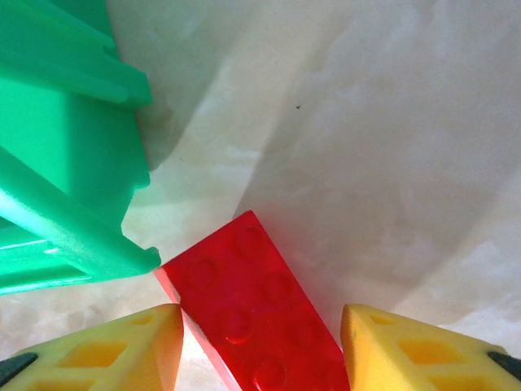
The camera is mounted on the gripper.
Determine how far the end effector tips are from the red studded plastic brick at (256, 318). roughly 2 mm
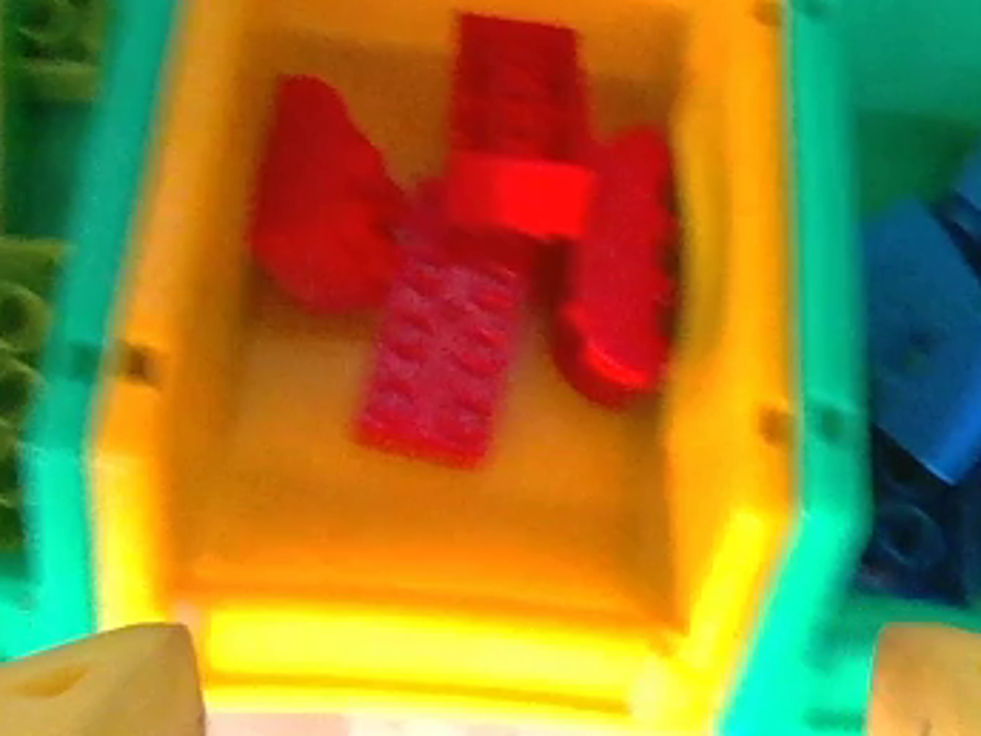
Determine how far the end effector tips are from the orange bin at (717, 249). roughly 156 mm
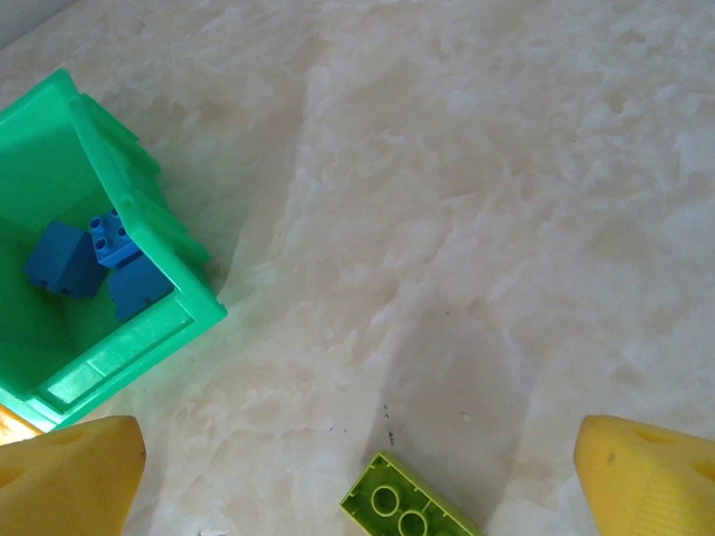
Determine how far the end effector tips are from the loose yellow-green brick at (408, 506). roughly 136 mm
